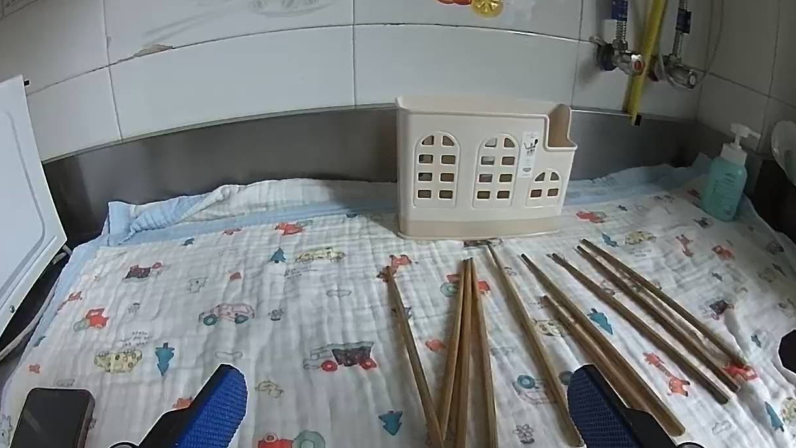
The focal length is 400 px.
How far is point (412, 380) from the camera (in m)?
0.277
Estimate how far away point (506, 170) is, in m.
0.394
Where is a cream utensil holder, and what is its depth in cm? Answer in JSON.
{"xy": [484, 173], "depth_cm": 39.5}
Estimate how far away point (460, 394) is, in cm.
26.2
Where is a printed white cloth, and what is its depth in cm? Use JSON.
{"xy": [272, 330], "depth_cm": 31.1}
